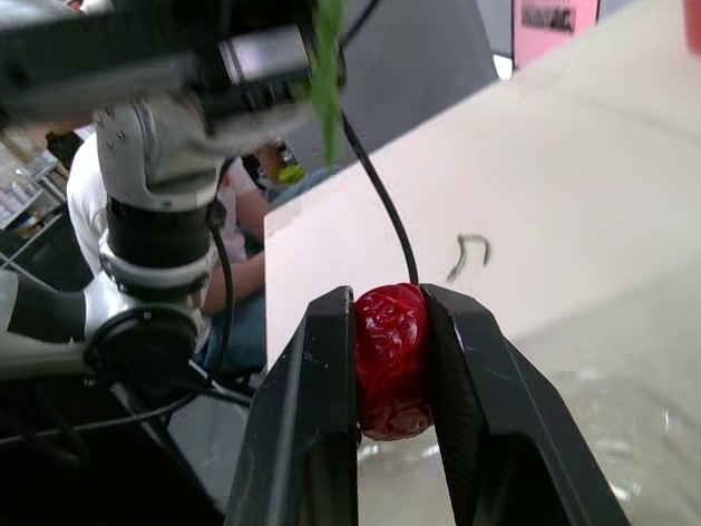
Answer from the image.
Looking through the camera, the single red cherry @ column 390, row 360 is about 3.1 in away.
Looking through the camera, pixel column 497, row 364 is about 2.6 in away.
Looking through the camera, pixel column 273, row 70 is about 4.5 in away.
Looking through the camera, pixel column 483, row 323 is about 2.9 in away.
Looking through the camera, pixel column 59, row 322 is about 10.1 in away.
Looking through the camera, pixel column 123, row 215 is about 8.9 in away.
